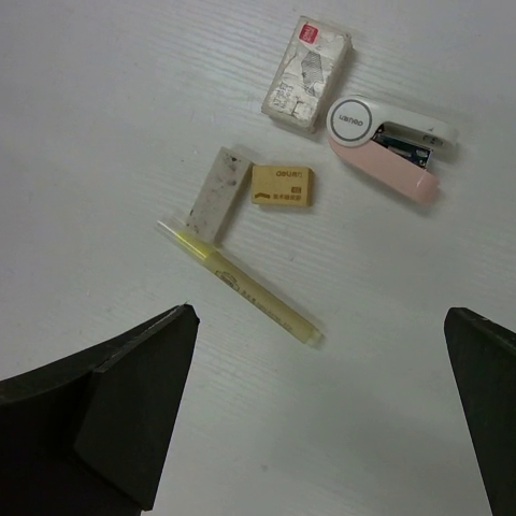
### from the fingertips, is the white cardboard staple box at (311, 67) under 8 cm away
no

### How much do the fingers need to go left or right to get in line with the small beige eraser at (210, 215) in cm? A rough figure will do.
left 6

### How far is it from the fingertips to the pink stapler in cm? A rough figure will do.
11

### which way to nudge the arm for the yellow eraser at (282, 185), left or right
left

